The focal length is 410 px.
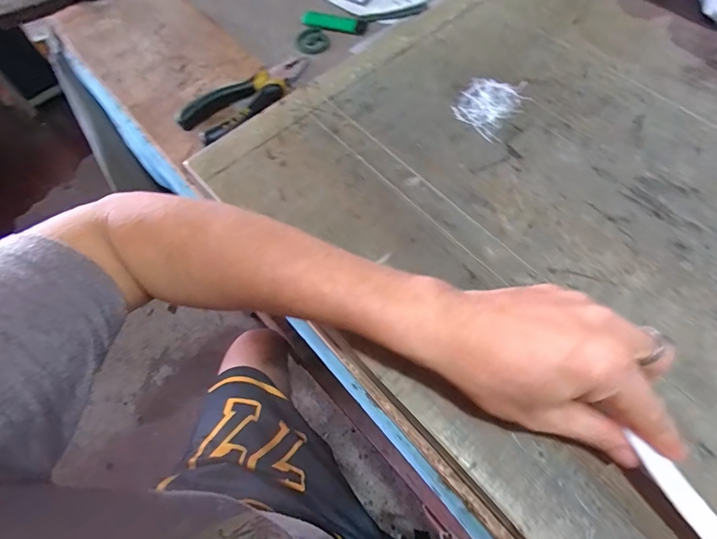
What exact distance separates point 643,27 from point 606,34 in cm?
4.3

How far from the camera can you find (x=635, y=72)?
0.41 m

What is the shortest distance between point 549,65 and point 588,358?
1.126 feet

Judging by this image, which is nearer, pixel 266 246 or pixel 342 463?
pixel 266 246

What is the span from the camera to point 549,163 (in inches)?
14.35

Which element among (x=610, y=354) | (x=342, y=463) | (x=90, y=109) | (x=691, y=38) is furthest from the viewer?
(x=342, y=463)

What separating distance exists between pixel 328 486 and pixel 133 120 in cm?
53.7

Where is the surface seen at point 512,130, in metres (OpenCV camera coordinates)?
(0.145, -0.132, 0.384)

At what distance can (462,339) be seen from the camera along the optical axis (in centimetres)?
21.8

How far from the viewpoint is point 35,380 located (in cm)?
21.2

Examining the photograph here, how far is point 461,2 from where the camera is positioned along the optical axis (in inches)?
18.63

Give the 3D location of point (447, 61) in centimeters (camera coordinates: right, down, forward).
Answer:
(9.3, -21.9, 42.7)

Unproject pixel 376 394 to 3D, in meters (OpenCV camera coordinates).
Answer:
(0.014, 0.094, 0.306)

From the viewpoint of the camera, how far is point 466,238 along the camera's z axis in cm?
33.2

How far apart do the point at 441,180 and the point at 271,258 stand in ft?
0.61

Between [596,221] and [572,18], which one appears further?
[572,18]

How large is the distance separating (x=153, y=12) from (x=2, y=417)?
20.06 inches

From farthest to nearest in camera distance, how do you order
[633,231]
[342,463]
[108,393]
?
[108,393] > [342,463] > [633,231]

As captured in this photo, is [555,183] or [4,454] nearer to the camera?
[4,454]

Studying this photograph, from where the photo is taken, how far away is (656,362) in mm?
225

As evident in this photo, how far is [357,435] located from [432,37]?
892 mm

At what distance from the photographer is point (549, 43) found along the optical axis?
0.43m

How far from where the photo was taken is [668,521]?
0.24 meters
